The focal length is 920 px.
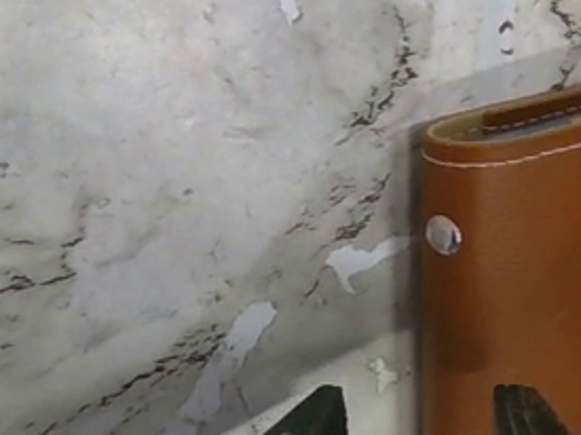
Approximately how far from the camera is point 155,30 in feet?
0.40

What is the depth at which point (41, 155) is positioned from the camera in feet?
0.40

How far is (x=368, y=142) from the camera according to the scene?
144mm

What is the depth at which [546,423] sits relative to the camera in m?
0.12

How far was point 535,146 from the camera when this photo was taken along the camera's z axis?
14.1 cm

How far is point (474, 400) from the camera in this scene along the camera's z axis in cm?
15.9

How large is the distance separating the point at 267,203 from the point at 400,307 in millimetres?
36

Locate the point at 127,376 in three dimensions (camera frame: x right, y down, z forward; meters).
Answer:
(-0.023, 0.024, 0.140)

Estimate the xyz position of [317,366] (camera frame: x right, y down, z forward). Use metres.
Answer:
(0.005, 0.025, 0.157)

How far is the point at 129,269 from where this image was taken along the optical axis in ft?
0.44

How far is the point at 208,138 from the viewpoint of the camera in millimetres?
131

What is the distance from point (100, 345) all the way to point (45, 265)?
0.050 feet

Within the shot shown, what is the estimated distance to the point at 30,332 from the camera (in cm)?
12.9

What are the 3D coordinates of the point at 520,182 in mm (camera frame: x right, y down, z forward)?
(36, -6, 142)

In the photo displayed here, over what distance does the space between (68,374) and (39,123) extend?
1.45 inches

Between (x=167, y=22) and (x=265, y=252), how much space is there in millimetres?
38
